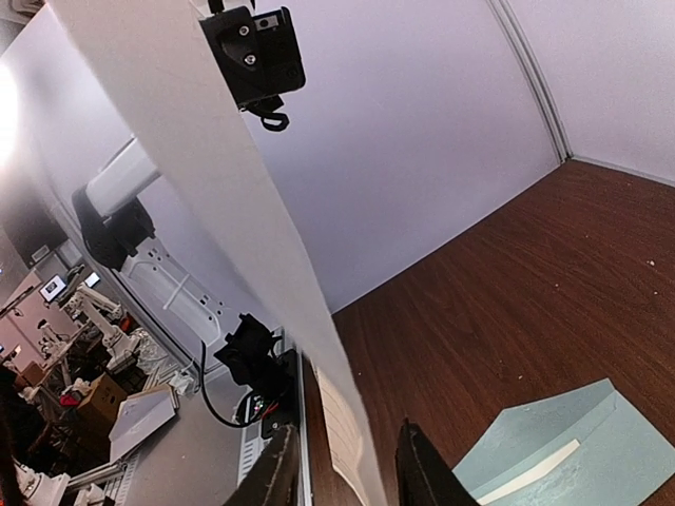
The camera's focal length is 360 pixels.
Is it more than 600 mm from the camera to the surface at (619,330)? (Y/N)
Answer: N.
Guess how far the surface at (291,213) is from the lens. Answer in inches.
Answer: 27 in.
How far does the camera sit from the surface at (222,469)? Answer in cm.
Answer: 48 cm.
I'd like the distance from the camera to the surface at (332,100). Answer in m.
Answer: 0.62 m.
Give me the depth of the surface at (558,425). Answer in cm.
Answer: 28 cm.
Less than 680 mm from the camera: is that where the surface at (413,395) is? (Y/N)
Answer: Y.
